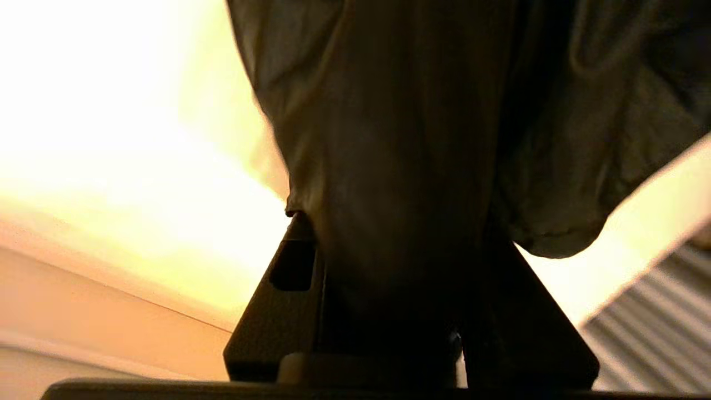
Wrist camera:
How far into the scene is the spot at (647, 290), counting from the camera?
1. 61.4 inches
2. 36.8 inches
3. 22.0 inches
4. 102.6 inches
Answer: 3
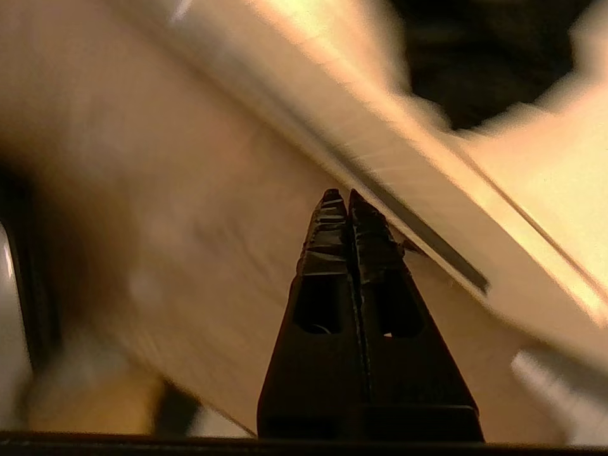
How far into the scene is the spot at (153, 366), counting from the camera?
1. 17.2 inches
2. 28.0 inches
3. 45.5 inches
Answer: 2
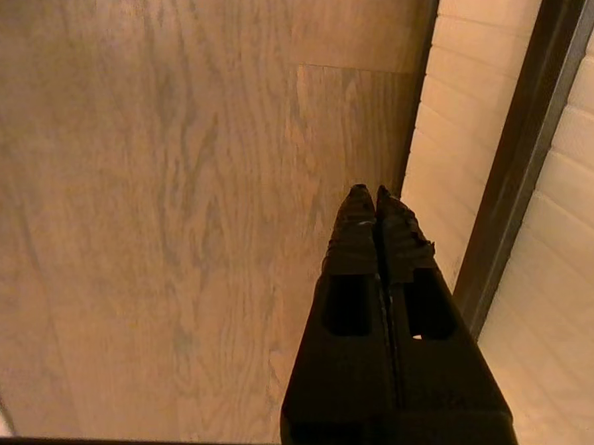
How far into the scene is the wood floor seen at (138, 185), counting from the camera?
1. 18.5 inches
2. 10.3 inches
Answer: 1
